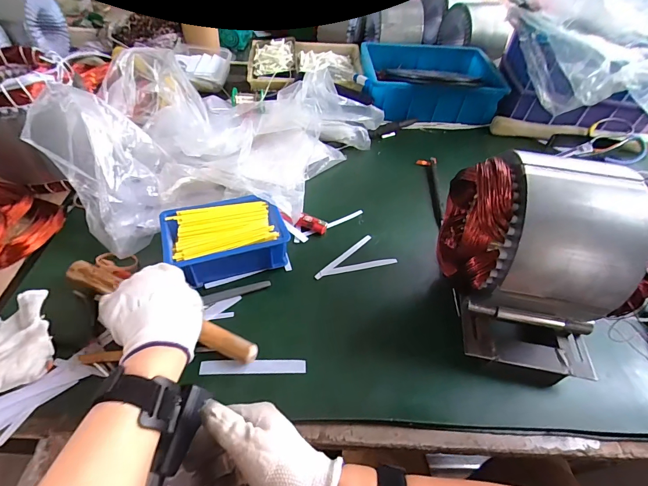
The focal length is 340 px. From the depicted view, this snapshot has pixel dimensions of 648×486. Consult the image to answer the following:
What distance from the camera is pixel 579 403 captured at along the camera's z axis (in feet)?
1.27

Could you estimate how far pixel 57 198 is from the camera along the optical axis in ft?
1.70

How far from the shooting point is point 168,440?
285mm

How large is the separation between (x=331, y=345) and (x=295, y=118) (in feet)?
1.24

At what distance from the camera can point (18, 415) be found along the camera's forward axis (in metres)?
0.32

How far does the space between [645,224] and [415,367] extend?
254mm

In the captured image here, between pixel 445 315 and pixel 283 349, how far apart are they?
206 mm

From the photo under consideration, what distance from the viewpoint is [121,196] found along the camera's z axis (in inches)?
16.51

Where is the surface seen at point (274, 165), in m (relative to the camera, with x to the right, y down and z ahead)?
(-0.077, -0.121, 0.532)

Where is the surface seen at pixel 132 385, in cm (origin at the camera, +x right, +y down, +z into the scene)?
(-14.1, 10.5, 25.3)

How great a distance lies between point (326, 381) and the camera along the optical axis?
0.37 meters

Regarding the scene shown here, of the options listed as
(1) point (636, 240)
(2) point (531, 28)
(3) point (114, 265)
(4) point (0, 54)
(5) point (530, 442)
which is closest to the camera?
(1) point (636, 240)

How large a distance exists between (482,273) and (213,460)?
29.5 cm

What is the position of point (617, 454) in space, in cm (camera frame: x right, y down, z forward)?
(29.9, 21.6, 34.9)

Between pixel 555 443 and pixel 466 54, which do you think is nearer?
pixel 555 443

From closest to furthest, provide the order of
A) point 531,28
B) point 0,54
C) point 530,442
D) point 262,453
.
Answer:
point 262,453 → point 530,442 → point 0,54 → point 531,28

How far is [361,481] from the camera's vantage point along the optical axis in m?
0.25

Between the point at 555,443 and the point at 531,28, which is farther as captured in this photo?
the point at 531,28

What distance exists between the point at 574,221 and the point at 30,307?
1.852ft

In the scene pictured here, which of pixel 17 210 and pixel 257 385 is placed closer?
pixel 257 385

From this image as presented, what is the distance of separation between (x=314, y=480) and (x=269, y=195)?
32.8 cm

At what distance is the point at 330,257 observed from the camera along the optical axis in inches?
18.72

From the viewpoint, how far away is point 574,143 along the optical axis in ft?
2.28
